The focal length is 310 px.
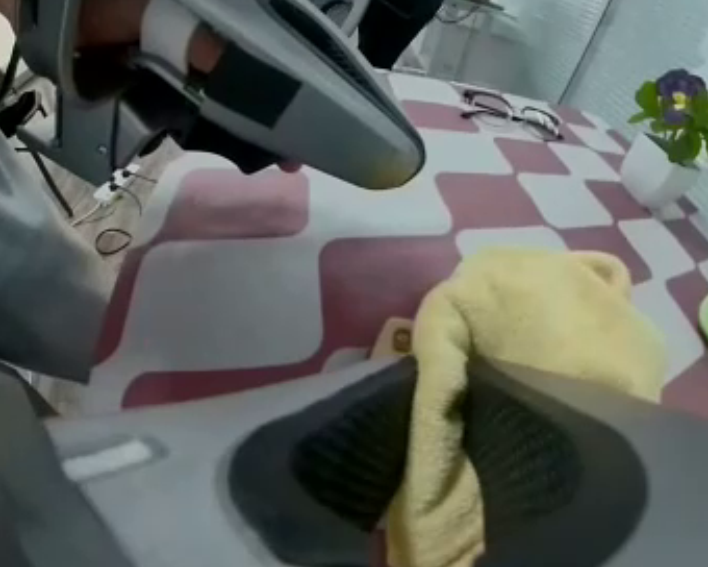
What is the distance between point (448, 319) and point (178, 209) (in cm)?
16.7

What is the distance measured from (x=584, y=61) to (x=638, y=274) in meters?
1.045

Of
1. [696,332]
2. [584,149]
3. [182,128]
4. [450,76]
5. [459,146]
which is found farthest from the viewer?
[450,76]

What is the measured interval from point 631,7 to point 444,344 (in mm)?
1165

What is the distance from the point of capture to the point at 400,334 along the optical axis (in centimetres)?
13.5

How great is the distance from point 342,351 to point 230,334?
5.1 centimetres

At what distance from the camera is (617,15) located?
508mm

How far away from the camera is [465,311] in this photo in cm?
11.5

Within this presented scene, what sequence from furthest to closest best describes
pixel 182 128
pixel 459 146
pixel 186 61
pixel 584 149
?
pixel 584 149 > pixel 459 146 > pixel 182 128 > pixel 186 61

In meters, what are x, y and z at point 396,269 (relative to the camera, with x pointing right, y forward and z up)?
(0.023, 0.175, 0.007)

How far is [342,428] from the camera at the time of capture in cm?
7.9

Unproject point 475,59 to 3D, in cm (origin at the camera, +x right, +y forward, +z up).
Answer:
(64.0, 138.9, 126.4)

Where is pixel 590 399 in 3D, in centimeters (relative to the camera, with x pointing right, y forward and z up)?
(5.5, 6.4, -3.2)

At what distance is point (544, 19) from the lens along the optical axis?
824 millimetres

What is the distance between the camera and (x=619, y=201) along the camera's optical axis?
23.9cm

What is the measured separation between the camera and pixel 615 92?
0.604 meters

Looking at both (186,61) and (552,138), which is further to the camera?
(552,138)

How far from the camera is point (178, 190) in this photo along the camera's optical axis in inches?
7.61

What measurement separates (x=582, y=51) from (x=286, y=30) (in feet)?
3.969

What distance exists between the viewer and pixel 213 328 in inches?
5.89

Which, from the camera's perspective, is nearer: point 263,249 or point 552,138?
point 263,249

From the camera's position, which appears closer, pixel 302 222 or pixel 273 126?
pixel 273 126

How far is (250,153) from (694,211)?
0.494m
